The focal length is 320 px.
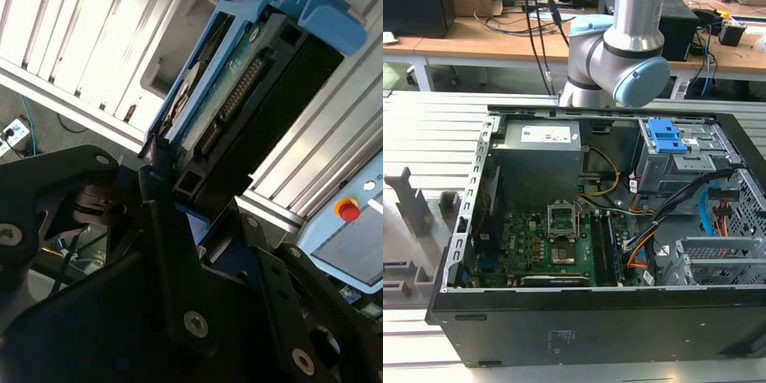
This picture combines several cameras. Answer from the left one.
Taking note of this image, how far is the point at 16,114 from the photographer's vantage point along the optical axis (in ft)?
4.22

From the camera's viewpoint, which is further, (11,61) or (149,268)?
(11,61)

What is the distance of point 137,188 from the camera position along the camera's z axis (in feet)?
0.36

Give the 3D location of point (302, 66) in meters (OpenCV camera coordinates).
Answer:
(0.034, -0.039, 0.101)

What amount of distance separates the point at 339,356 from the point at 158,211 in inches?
2.64

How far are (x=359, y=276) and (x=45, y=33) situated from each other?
2.220 feet

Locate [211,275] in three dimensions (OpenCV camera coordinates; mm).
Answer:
(6, 24, 92)

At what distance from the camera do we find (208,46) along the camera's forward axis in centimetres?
16.8

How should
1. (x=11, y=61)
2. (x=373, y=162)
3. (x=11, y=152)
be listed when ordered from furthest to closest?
(x=11, y=152) → (x=373, y=162) → (x=11, y=61)

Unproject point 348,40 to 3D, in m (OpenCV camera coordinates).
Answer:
(0.045, -0.044, 0.094)

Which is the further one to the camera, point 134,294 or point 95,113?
point 95,113

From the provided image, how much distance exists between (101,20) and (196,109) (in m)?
0.34

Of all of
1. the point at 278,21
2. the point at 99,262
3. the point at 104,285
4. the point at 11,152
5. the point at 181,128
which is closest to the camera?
the point at 104,285

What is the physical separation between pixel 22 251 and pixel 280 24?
95 mm

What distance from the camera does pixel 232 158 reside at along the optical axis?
0.12 metres

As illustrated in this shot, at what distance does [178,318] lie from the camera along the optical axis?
64mm

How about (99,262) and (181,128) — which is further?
(99,262)

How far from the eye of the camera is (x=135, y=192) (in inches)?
4.35

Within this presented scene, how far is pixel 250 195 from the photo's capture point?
1.824ft

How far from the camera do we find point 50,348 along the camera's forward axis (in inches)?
2.08

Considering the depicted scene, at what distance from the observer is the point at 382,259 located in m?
0.61

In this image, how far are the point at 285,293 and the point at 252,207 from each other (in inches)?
19.08

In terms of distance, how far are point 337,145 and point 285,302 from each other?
1.591 feet
